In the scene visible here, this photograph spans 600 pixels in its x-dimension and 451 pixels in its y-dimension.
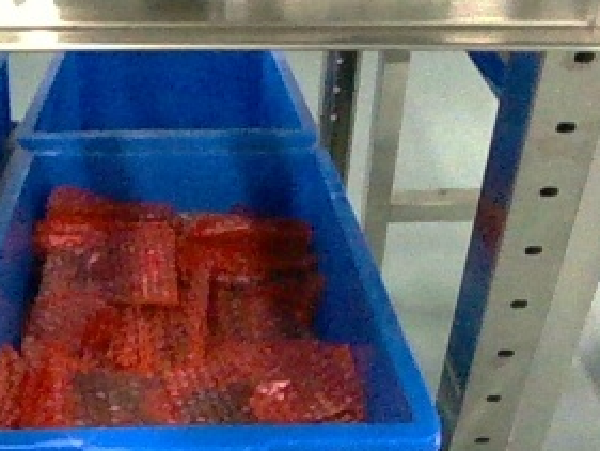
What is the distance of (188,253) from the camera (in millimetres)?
905

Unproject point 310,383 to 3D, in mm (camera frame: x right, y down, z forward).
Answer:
(6, 129, 730)

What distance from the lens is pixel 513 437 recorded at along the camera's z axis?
2.592ft

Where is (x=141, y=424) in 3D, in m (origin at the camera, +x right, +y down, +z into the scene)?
(-0.126, 0.156, 0.684)

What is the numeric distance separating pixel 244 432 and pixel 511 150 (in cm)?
25.7

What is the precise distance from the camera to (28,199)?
886 millimetres

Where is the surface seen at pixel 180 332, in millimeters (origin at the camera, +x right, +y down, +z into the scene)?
(-115, 101, 820)

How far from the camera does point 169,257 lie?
0.884 meters

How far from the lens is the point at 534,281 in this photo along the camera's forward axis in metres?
0.638

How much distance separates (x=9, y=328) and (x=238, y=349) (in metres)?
0.209

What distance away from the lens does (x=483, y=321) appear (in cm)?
66.5

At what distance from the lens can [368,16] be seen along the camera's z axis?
13.66 inches

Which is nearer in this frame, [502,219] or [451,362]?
[502,219]

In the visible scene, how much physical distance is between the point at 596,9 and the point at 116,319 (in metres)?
0.556

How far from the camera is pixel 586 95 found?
21.08 inches

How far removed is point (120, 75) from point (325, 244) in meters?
0.544

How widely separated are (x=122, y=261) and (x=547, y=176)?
46.3cm

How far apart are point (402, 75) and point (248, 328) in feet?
1.662

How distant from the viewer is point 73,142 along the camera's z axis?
0.960 m
